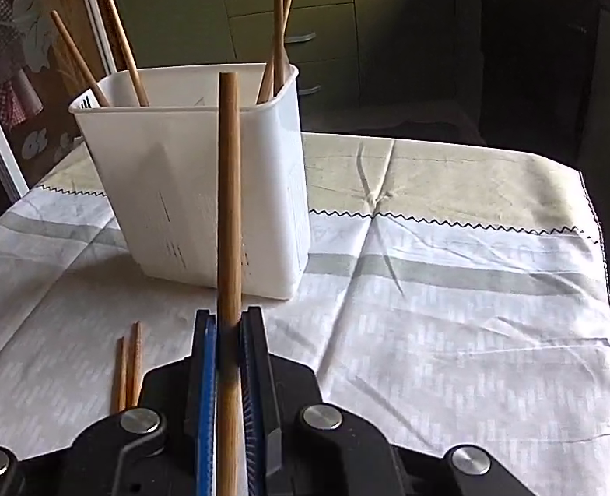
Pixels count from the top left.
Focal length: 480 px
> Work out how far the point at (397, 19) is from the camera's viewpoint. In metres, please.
1.634 m
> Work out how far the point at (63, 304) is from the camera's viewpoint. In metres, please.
0.360 m
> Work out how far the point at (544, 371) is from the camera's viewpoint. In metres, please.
0.282 m
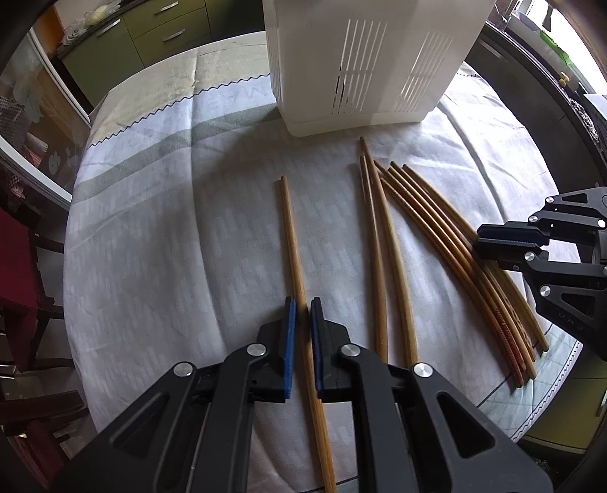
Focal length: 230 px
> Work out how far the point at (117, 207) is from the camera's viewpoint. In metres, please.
0.143 m
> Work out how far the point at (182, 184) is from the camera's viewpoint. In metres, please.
0.148 m
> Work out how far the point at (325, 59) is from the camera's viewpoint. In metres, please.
0.095 m
